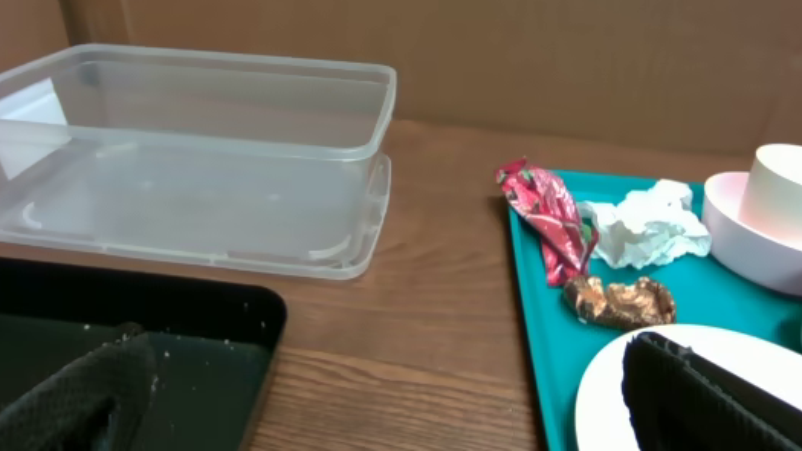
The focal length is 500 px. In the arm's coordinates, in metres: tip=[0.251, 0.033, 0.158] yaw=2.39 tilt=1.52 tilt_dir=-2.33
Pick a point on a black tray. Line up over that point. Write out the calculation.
Black tray: pixel (3, 318)
Where the gripper would land: below the picture
Error right in the picture ≈ -0.233 m
Error up in the picture ≈ 0.160 m
Picture right, in the arm's axes = (cos(yaw), sin(yaw)) = (cos(2.39), sin(2.39)) = (-0.731, 0.683)
Picture up, in the arm's axes = (-sin(yaw), cos(yaw)) = (-0.683, -0.731)
Move = error right · picture right + error up · picture up = -0.233 · (-0.731, 0.683) + 0.160 · (-0.683, -0.731) = (0.061, -0.276) m
New position = tip + move = (0.251, 0.033) + (0.061, -0.276) = (0.312, -0.243) m
Distance to move = √(0.061² + (-0.276)²) = 0.283 m
Lined up before moving (within 0.02 m)? 0.283 ≥ 0.02, so no
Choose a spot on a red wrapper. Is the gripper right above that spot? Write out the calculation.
Red wrapper: pixel (533, 188)
Where the gripper would land: below the picture
Error right in the picture ≈ 0.135 m
Error up in the picture ≈ 0.307 m
Picture right, in the arm's axes = (cos(yaw), sin(yaw)) = (cos(2.39), sin(2.39)) = (-0.731, 0.683)
Picture up, in the arm's axes = (-sin(yaw), cos(yaw)) = (-0.683, -0.731)
Move = error right · picture right + error up · picture up = 0.135 · (-0.731, 0.683) + 0.307 · (-0.683, -0.731) = (-0.308, -0.132) m
New position = tip + move = (0.251, 0.033) + (-0.308, -0.132) = (-0.057, -0.099) m
Distance to move = √((-0.308)² + (-0.132)²) = 0.335 m
Lined up (within 0.02 m)? 0.335 ≥ 0.02, so no
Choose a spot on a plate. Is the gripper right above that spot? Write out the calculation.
Plate: pixel (764, 364)
Where the gripper would land: below the picture
Error right in the picture ≈ 0.225 m
Error up in the picture ≈ 0.127 m
Picture right, in the arm's axes = (cos(yaw), sin(yaw)) = (cos(2.39), sin(2.39)) = (-0.731, 0.683)
Picture up, in the arm's axes = (-sin(yaw), cos(yaw)) = (-0.683, -0.731)
Move = error right · picture right + error up · picture up = 0.225 · (-0.731, 0.683) + 0.127 · (-0.683, -0.731) = (-0.251, 0.061) m
New position = tip + move = (0.251, 0.033) + (-0.251, 0.061) = (0.000, 0.094) m
Distance to move = √((-0.251)² + 0.061²) = 0.258 m
Lined up (within 0.02 m)? 0.258 ≥ 0.02, so no
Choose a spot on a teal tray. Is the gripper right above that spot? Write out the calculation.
Teal tray: pixel (720, 300)
Where the gripper would land: below the picture
Error right in the picture ≈ 0.250 m
Error up in the picture ≈ 0.201 m
Picture right, in the arm's axes = (cos(yaw), sin(yaw)) = (cos(2.39), sin(2.39)) = (-0.731, 0.683)
Picture up, in the arm's axes = (-sin(yaw), cos(yaw)) = (-0.683, -0.731)
Move = error right · picture right + error up · picture up = 0.250 · (-0.731, 0.683) + 0.201 · (-0.683, -0.731) = (-0.320, 0.024) m
New position = tip + move = (0.251, 0.033) + (-0.320, 0.024) = (-0.069, 0.057) m
Distance to move = √((-0.320)² + 0.024²) = 0.321 m
Lined up (within 0.02 m)? 0.321 ≥ 0.02, so no
